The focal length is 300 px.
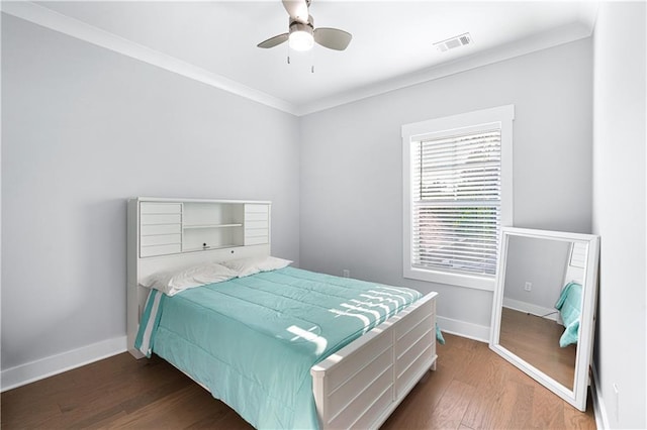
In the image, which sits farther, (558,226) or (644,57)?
(558,226)

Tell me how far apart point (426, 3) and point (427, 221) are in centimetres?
207

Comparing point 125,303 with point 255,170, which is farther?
point 255,170

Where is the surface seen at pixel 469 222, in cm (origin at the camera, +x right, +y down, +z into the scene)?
(151, 8, 312)

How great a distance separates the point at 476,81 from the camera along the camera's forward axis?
3.01 metres

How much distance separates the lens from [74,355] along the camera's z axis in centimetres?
253

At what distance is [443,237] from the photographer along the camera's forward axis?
331 cm

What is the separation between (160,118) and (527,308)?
390 cm

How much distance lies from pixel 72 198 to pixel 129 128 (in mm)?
799

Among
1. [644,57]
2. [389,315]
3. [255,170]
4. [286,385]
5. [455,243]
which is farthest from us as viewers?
[255,170]

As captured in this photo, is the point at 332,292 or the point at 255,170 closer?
the point at 332,292

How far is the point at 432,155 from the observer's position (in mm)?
3371

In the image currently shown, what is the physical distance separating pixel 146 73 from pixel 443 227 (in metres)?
3.43

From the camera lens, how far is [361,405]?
1.64 meters

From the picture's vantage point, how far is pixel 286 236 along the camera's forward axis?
14.6ft

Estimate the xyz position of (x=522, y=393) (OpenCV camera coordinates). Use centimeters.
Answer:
(142, 127, 215)

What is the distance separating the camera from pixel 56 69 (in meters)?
2.44

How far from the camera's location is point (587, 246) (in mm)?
2123

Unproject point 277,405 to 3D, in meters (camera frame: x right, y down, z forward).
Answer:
(-0.23, 0.96, 1.52)

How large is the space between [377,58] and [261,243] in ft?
8.09

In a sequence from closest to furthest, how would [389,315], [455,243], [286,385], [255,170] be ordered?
[286,385]
[389,315]
[455,243]
[255,170]

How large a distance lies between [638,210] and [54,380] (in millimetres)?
3762

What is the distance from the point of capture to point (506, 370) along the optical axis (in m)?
2.44
